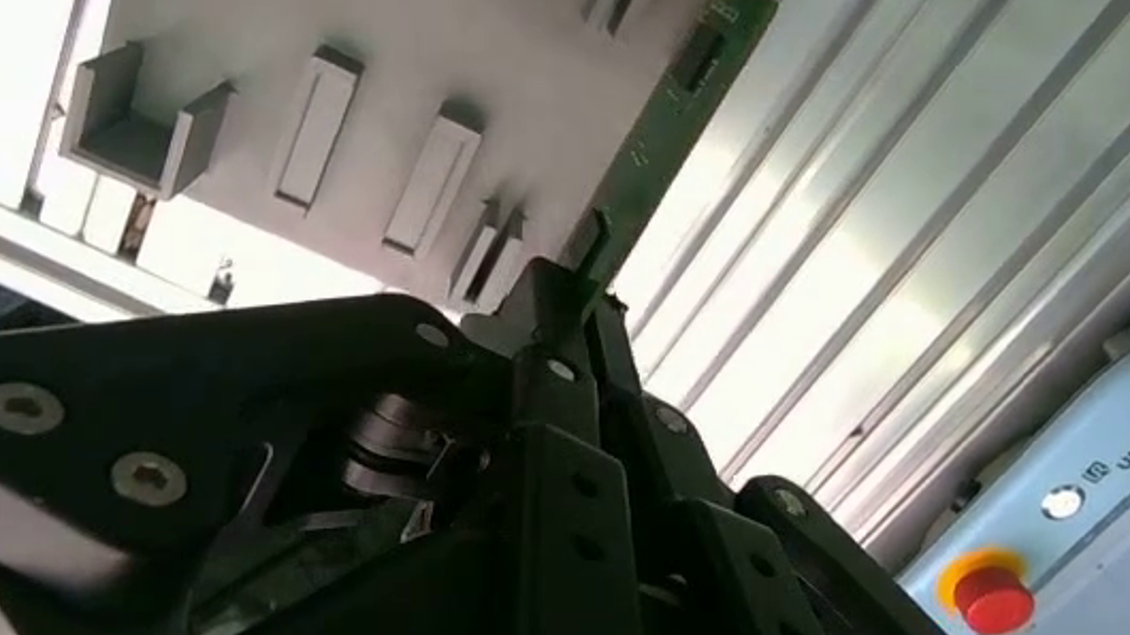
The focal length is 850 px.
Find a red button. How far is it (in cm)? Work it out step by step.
Pixel: (996, 606)
Endpoints: (979, 570), (1009, 631)
Apparent span = √((1009 − 979)² + (631 − 570)²) = 68 px
Real span ≈ 2.9 cm
Depth = focal length × real span ÷ apparent span = 850 × 2.9 ÷ 68 = 36.2 cm
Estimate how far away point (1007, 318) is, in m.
0.349
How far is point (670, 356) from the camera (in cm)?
36.3
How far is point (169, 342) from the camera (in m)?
0.087
